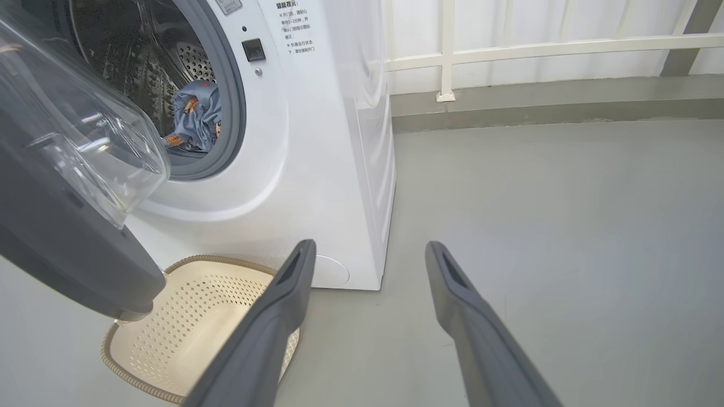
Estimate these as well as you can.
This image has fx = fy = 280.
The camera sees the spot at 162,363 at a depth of 49.2cm.
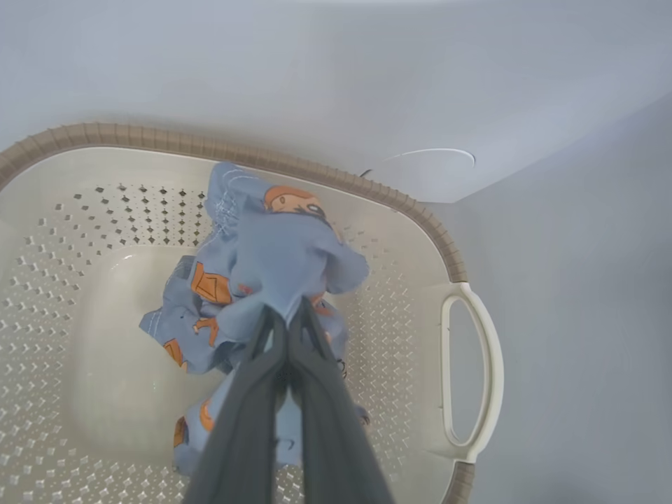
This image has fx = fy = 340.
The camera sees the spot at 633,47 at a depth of 18.2cm.
